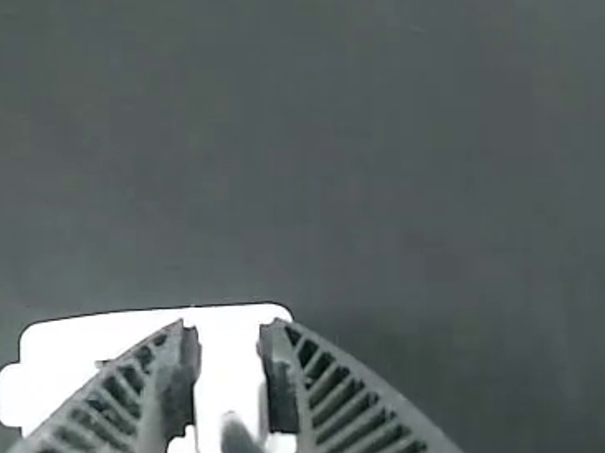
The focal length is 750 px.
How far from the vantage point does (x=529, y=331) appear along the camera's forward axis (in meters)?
0.19

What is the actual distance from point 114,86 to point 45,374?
4.59 inches

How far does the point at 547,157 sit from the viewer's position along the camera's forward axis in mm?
222

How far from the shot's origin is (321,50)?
0.24 m

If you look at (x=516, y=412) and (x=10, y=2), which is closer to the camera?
(x=516, y=412)

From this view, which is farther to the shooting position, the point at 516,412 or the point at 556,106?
the point at 556,106

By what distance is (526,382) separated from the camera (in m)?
0.18

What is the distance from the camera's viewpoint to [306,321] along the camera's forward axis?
0.626 ft

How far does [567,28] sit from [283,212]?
0.390ft

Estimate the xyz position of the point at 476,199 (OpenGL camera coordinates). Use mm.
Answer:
(49, 8, -213)

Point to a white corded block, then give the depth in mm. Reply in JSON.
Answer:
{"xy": [73, 346], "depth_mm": 143}

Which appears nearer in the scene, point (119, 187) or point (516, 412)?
point (516, 412)

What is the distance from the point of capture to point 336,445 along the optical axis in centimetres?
10.0

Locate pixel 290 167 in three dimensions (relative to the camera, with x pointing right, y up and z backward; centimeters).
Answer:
(-0.4, 1.7, -21.7)

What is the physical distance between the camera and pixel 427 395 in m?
0.18

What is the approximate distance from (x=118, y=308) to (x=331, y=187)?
0.223 feet

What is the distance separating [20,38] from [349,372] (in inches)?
7.04

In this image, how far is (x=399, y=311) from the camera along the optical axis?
0.19 metres
